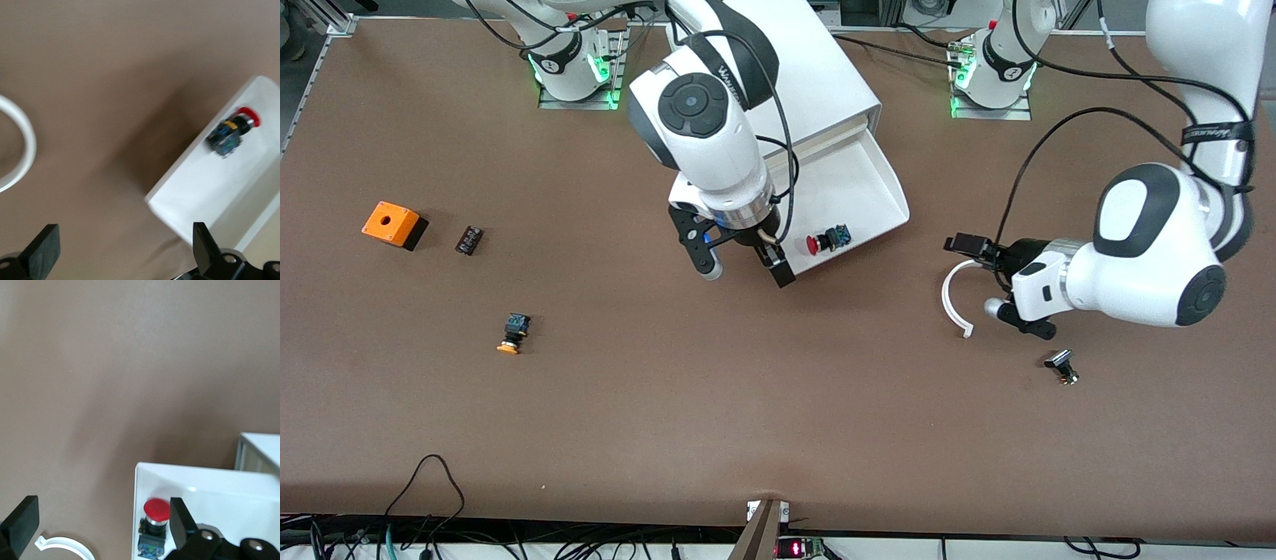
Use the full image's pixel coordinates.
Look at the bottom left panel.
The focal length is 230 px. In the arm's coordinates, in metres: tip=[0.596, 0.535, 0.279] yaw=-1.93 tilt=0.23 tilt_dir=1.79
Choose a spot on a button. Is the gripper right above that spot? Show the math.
Button: pixel (155, 522)
Going straight down, the gripper lands at: (142, 416)
Offset right in the image: about 0.034 m
Offset up in the image: about -0.102 m
Image right, in the arm's axes = (cos(yaw), sin(yaw)) = (cos(-1.93), sin(-1.93)) = (-0.352, -0.936)
Image up, in the arm's axes = (-sin(yaw), cos(yaw)) = (0.936, -0.352)
Move = offset right * image right + offset up * image up = 0.034 * (-0.352, -0.936) + (-0.102) * (0.936, -0.352) = (-0.107, 0.004) m
Goal = tip + move = (0.596, 0.535) + (-0.107, 0.004) = (0.489, 0.539) m
Distance to move = sqrt((-0.107)^2 + 0.004^2) = 0.107 m
Lined up (within 0.02 m)? 0.107 >= 0.02, so no
